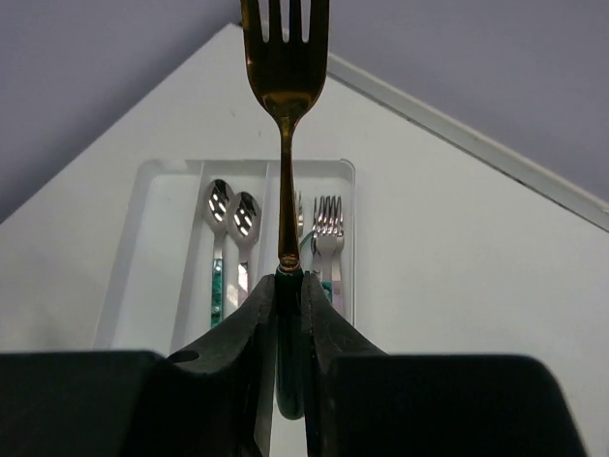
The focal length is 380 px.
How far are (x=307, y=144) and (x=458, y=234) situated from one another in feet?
0.72

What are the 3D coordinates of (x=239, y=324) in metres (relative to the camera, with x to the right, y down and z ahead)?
(-0.016, 0.023, 0.092)

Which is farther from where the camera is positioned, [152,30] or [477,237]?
[152,30]

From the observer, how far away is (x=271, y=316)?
0.10 metres

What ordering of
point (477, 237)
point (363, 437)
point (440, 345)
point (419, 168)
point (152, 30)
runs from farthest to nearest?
1. point (152, 30)
2. point (419, 168)
3. point (477, 237)
4. point (440, 345)
5. point (363, 437)

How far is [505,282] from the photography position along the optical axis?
1.382 ft

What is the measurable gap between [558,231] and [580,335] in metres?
0.12

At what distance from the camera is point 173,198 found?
1.562ft

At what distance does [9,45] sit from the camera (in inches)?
16.33

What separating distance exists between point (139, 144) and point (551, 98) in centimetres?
49.9

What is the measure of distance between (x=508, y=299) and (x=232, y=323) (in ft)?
1.33

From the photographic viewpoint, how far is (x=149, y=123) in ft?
1.73

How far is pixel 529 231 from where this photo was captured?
1.454ft

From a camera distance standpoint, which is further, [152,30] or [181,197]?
[152,30]

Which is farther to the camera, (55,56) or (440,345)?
(55,56)

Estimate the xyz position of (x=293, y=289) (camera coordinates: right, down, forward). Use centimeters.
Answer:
(-0.3, 2.0, 12.3)

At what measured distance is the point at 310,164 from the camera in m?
0.46

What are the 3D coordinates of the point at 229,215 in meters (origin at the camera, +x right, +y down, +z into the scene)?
(-0.085, -0.015, 0.438)

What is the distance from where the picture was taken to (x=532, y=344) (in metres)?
0.40

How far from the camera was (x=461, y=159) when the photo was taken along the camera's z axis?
0.49 meters

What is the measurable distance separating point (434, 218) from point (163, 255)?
1.060 ft

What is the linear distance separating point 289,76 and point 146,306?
0.37 metres

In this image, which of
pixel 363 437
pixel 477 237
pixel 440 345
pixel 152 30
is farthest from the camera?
pixel 152 30
